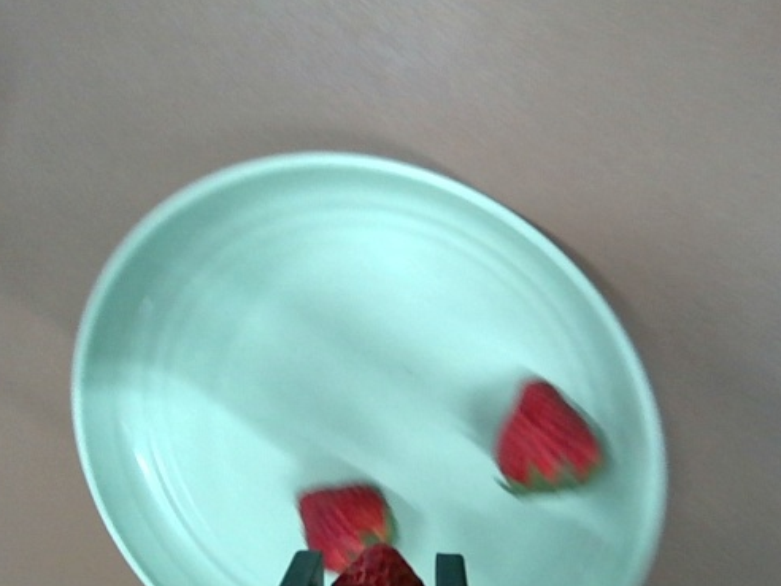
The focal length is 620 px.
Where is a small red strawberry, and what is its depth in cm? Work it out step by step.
Position in the image: (345, 518)
Edge pixels: (305, 536), (390, 514)
Size in the image = √((390 - 305)² + (536 - 514)²) = 88 px
Actual size ≈ 3.1 cm
Depth = focal length · actual size / size in the image = 620 · 3.1 / 88 = 21.8 cm
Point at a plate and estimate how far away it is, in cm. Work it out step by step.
Position in the image: (321, 316)
Edge pixels: (73, 381), (658, 418)
Size in the image = √((658 - 73)² + (418 - 381)²) = 586 px
Actual size ≈ 19.1 cm
Depth = focal length · actual size / size in the image = 620 · 19.1 / 586 = 20.2 cm
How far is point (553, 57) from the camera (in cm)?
17.3
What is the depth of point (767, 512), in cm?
20.4
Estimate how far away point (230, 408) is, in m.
0.229
